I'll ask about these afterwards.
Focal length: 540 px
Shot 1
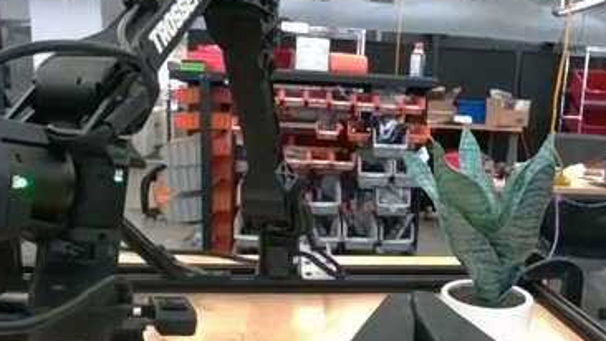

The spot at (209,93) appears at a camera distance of 2.679 m.
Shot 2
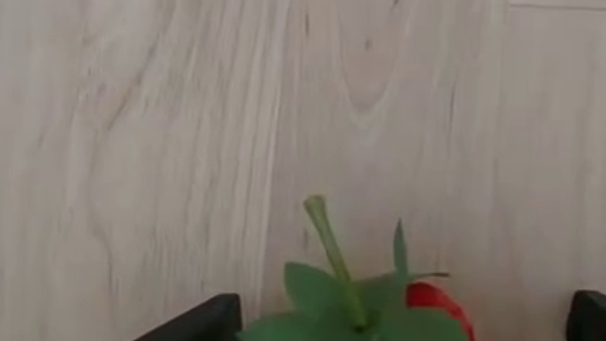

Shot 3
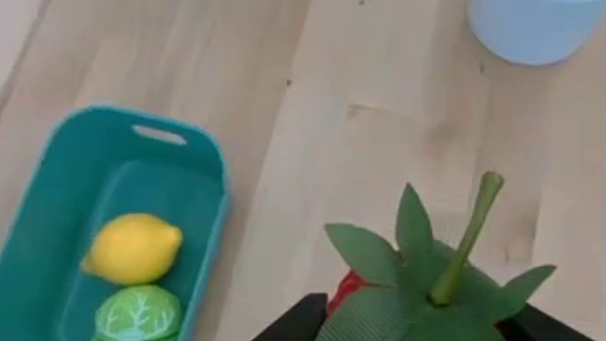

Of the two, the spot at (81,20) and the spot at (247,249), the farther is the spot at (81,20).
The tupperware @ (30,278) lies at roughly 0.318 m from the camera.
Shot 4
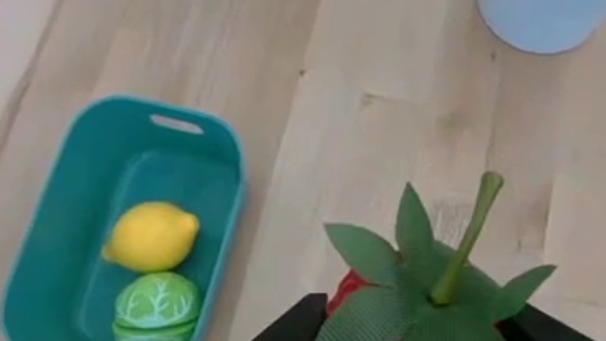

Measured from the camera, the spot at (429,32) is 0.394 m away.
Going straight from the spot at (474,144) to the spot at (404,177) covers 0.054 m.
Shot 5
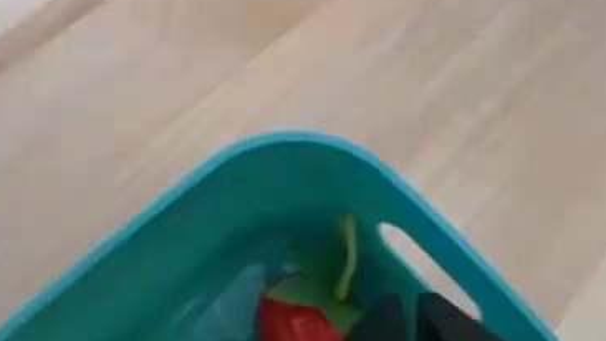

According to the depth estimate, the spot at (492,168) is 0.191 m from the camera.
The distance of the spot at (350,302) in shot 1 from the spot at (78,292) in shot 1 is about 0.395 m.
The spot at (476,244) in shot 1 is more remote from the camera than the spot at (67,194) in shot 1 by 0.114 m.
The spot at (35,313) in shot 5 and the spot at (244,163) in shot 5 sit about 0.050 m from each other.
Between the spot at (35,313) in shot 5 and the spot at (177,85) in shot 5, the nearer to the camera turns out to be the spot at (35,313) in shot 5.
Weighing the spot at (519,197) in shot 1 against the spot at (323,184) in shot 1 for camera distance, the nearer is the spot at (519,197) in shot 1.
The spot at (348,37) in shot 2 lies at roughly 0.118 m from the camera.
